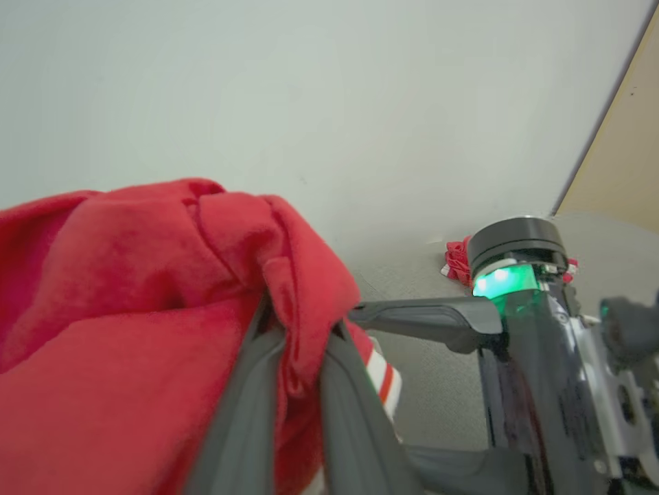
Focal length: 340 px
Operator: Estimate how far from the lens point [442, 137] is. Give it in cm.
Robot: 96.9 cm
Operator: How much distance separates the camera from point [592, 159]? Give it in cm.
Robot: 136.0 cm
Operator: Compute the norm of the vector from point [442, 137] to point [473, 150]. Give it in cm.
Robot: 16.6 cm
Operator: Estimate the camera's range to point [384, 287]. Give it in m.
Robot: 0.638 m
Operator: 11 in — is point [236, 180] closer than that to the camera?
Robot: No
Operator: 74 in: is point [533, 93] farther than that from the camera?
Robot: No
